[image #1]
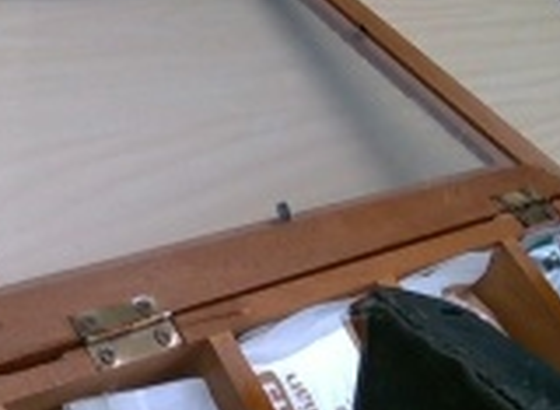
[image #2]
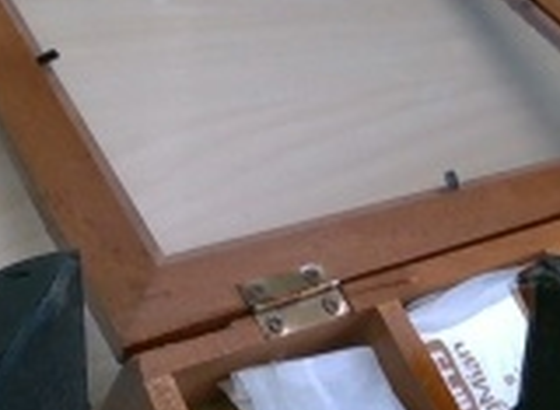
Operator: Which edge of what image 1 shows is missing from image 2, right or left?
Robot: right
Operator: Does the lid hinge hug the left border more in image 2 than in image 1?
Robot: no
